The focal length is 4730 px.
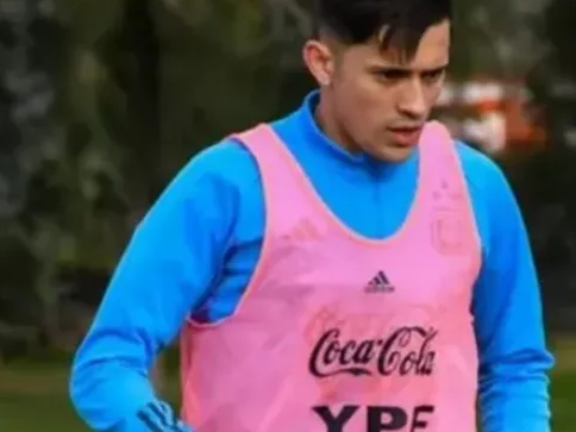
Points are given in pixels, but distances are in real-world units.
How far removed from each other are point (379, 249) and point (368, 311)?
88mm

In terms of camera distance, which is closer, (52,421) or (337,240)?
(337,240)

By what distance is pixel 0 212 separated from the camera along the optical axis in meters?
37.7

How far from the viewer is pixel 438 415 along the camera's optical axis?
20.0 feet

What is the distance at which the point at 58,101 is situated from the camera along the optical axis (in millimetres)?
32560

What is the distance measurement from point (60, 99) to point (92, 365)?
2662 centimetres

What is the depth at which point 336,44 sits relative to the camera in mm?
6142

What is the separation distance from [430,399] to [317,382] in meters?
0.17

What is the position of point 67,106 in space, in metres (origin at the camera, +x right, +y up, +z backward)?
(-1.49, 0.74, -32.00)

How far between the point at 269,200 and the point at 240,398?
26 centimetres

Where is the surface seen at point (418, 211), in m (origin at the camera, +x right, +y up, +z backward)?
(0.17, 0.01, -6.14)

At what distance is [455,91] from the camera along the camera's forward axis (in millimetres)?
34619

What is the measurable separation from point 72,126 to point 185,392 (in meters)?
25.8

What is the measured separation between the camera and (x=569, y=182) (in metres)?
39.4

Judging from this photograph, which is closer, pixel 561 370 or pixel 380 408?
pixel 380 408

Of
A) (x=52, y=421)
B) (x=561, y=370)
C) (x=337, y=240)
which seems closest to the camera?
(x=337, y=240)

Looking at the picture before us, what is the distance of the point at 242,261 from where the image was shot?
601 cm

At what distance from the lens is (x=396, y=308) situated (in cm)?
597

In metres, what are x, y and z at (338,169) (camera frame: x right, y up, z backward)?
(0.07, 0.06, -6.15)

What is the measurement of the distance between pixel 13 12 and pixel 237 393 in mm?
27970

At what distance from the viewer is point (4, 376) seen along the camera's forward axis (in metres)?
47.1

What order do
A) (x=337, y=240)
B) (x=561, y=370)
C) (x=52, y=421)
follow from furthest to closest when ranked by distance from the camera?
(x=561, y=370)
(x=52, y=421)
(x=337, y=240)

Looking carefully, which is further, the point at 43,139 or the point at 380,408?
the point at 43,139
